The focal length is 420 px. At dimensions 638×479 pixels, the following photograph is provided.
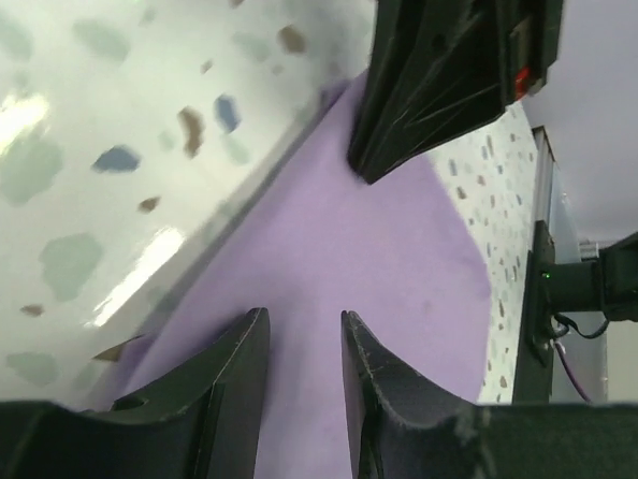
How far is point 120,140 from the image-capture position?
149mm

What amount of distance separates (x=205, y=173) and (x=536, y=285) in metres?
0.475

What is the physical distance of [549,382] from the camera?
52.5 cm

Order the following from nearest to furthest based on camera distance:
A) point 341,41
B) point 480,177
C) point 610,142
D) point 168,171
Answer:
point 168,171, point 341,41, point 480,177, point 610,142

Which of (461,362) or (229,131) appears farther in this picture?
(461,362)

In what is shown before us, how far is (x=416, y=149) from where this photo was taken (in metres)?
0.218

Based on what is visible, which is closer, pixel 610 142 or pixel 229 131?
pixel 229 131

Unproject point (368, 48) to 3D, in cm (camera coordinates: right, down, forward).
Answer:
(3.5, -13.2, 29.0)

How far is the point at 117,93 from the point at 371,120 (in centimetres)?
11.4

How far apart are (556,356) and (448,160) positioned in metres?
0.375

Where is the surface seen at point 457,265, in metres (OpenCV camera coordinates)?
(0.099, 0.019, 0.299)

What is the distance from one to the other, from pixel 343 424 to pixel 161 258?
112 mm

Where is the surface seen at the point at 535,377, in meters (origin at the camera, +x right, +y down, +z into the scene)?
(0.258, 0.165, 0.488)

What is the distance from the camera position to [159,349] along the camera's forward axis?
13.8 centimetres

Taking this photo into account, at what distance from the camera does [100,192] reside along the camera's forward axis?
14.1 centimetres

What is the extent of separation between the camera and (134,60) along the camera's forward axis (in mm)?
157

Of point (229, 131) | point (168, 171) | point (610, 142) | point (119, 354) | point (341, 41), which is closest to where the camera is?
point (119, 354)

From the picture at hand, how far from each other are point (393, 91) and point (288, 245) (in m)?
0.086

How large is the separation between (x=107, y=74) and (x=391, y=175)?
0.535 ft

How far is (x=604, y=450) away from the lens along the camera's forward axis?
1.20 inches

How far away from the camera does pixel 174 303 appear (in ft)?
0.514

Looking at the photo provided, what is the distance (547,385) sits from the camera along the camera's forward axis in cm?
51.6

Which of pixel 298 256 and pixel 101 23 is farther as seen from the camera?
pixel 298 256
